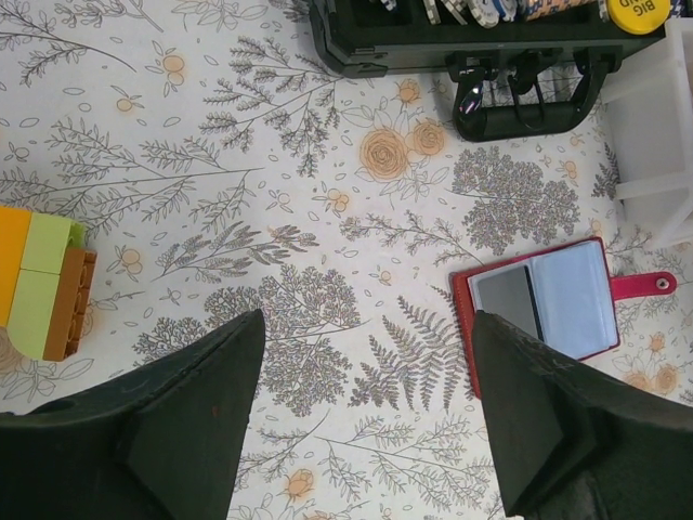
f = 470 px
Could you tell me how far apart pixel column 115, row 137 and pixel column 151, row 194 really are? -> About 0.042 m
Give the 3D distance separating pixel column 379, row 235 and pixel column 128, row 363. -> About 0.191 m
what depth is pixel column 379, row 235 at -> About 0.353 m
